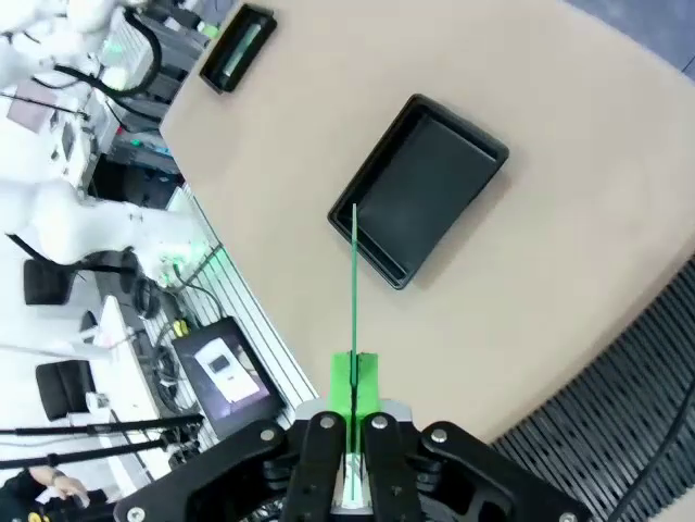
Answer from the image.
[request] Between point x=231, y=409 and point x=498, y=488, which is nearer the lens?
[reply] point x=498, y=488
[request] Say how far point x=550, y=313 is from point x=231, y=409.
[reply] about 23.0 inches
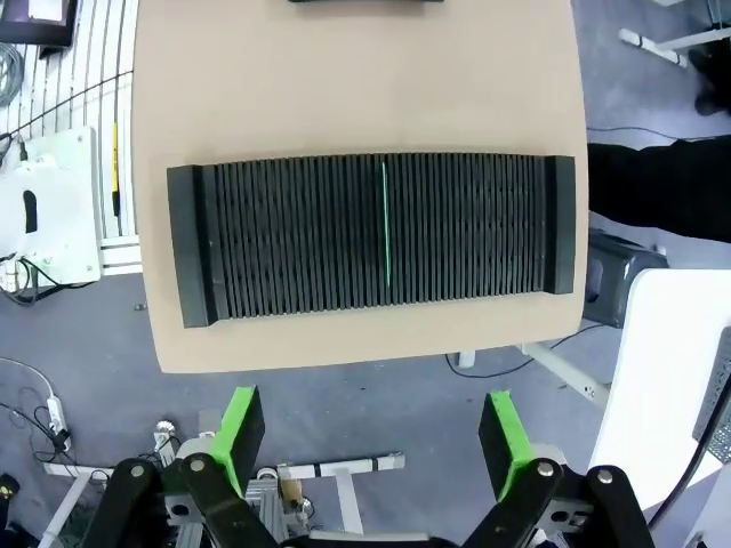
[request] Between point x=125, y=69 and point x=147, y=413, which is nearer the lens?
[reply] point x=125, y=69
[request] Say how far point x=147, y=413 is from point x=522, y=155.
[reply] about 61.6 inches
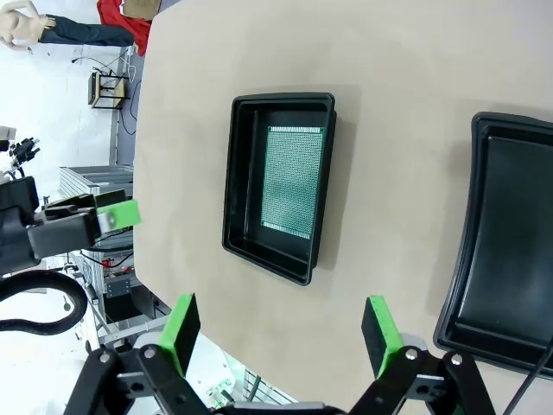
[request] Between point x=476, y=159 and point x=77, y=66, which is nearer the lens?
[reply] point x=476, y=159
[request] Say how far point x=429, y=33 is from point x=476, y=159.
[reply] about 5.1 inches
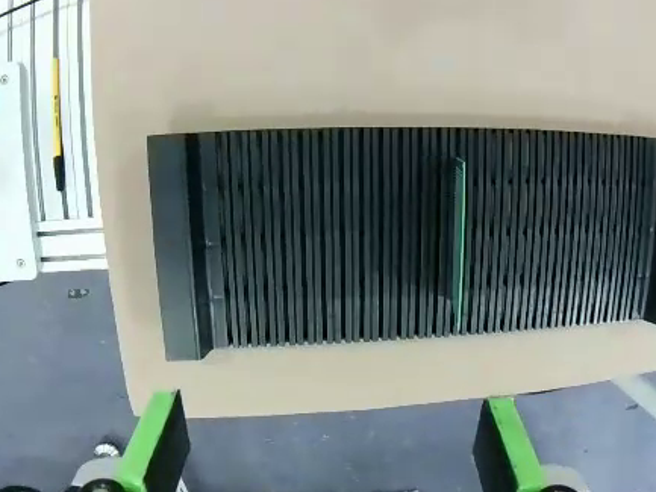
[request] Between point x=471, y=350 and point x=615, y=398, which is nearer the lens?
[reply] point x=471, y=350
[request] Say how far point x=159, y=161 is from point x=78, y=401.
[reply] about 50.9 inches
